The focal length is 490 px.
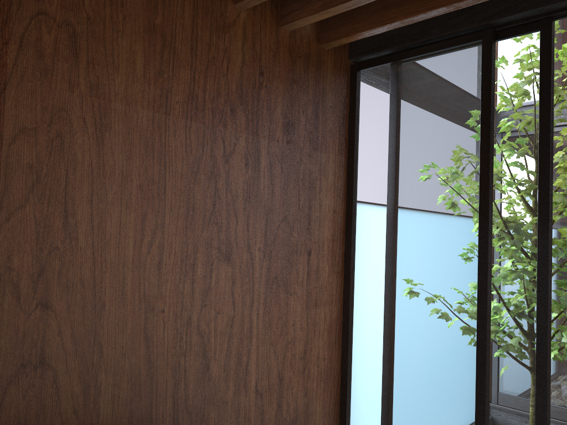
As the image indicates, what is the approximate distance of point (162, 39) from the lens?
5.98 feet

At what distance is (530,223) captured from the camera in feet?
6.77

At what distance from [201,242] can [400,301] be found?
1048 millimetres

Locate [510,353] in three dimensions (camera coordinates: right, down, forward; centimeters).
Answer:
(93, 59, 209)

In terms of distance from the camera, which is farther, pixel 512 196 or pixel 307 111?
pixel 307 111

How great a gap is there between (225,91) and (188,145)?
31cm

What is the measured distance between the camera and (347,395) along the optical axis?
2569mm

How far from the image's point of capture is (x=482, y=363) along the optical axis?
2.10m

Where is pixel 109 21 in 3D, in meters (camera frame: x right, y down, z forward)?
(-0.62, -0.66, 1.67)

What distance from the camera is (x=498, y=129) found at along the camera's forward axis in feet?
7.14

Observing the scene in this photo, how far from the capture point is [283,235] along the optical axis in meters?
2.29

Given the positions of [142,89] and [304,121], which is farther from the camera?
[304,121]

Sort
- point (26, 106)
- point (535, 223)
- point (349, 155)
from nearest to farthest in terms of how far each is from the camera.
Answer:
1. point (26, 106)
2. point (535, 223)
3. point (349, 155)

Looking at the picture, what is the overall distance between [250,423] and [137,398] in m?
0.59

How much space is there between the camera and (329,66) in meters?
2.55

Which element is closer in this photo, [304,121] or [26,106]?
[26,106]

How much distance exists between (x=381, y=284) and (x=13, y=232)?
1.67 metres

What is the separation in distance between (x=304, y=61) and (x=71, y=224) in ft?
4.51

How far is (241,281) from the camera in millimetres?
2099

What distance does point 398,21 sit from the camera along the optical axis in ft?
7.16

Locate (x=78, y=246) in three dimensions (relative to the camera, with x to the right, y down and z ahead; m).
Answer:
(-0.69, 0.10, 1.59)

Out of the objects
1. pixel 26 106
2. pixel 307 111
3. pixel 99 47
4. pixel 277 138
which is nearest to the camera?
pixel 26 106

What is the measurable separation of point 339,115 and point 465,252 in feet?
3.16
